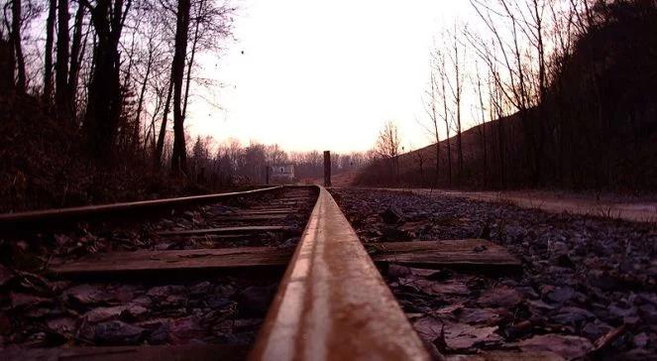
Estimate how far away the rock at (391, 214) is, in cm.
419.1
